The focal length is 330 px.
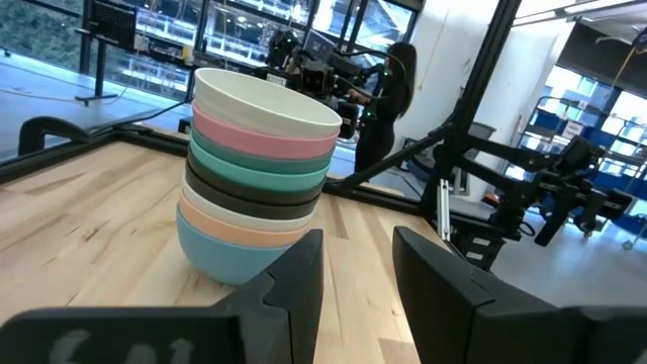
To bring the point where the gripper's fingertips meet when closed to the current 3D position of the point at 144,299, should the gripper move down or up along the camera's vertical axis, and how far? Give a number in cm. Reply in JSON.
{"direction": "down", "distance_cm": 9.2}

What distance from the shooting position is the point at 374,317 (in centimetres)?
39.5

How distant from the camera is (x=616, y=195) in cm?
76.3

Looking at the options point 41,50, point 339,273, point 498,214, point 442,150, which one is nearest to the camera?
point 339,273

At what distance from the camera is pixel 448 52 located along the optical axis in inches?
172.93

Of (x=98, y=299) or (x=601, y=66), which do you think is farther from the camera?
(x=601, y=66)

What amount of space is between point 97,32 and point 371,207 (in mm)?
4830

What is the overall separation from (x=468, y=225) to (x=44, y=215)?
0.83 metres

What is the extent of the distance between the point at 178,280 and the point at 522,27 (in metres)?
4.99

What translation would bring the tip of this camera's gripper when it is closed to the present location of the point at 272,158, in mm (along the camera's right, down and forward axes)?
(-56, -42, 169)

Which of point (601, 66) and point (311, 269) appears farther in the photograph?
point (601, 66)

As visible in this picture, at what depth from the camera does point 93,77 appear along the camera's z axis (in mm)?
4515

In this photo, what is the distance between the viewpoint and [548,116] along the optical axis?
181.29 inches

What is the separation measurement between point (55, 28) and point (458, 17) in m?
5.35

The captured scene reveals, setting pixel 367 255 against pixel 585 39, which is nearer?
pixel 367 255

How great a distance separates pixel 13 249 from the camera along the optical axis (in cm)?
32.7

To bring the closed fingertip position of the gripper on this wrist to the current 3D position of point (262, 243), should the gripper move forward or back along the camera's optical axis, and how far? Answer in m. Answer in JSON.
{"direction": "forward", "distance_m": 0.212}

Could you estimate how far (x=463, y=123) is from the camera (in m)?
0.74

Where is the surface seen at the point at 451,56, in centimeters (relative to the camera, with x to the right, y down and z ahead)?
(168.6, -175.1, 440.9)

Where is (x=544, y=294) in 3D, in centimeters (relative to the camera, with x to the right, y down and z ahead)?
(173.7, 87.3, 258.8)

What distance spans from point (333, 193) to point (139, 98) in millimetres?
4830

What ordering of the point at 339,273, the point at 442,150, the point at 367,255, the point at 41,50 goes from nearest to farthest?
the point at 339,273
the point at 367,255
the point at 442,150
the point at 41,50

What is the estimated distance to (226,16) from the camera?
165.33 inches

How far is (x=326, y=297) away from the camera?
0.41m

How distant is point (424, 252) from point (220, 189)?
24.2 cm

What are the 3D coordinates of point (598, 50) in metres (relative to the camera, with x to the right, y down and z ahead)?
(3.706, -1.844, 4.412)

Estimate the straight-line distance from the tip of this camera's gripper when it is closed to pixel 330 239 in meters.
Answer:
0.46
